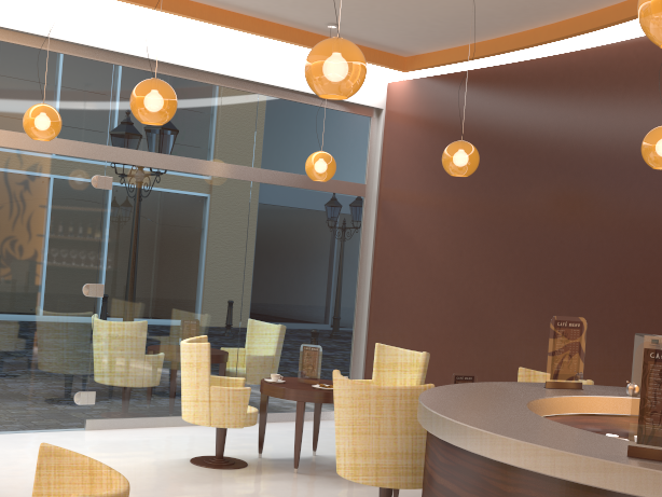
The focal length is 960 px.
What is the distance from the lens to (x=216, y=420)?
751 cm

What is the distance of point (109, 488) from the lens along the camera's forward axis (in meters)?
2.94

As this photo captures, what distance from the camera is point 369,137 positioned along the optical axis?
35.4 ft

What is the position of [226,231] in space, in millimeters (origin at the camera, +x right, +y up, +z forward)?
(-1053, 174, 9621)

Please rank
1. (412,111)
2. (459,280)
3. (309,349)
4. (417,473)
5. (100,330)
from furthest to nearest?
(412,111) > (459,280) > (100,330) > (309,349) > (417,473)

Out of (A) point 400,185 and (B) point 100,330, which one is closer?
(B) point 100,330

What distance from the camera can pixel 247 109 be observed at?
31.9 ft

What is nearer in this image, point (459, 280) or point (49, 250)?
point (49, 250)

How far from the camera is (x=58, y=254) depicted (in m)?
8.49

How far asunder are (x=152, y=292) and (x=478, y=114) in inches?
145

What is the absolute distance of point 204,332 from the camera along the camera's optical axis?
9496 millimetres

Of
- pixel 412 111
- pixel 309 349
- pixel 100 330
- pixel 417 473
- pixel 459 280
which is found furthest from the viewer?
pixel 412 111

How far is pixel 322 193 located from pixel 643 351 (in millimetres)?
7095

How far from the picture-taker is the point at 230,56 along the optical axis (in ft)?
31.1

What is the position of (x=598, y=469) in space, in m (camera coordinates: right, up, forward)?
(0.93, -0.77, 3.35)

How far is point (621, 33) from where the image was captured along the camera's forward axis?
8370 mm

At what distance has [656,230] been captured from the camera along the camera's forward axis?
7791 mm

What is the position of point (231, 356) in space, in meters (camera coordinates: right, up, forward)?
(-1.02, -1.10, 9.70)

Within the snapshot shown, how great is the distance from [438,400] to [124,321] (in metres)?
5.02

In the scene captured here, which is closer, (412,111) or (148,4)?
(148,4)

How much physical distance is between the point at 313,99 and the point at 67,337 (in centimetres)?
367

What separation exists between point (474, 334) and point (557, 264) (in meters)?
1.23

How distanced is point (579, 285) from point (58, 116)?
463 centimetres
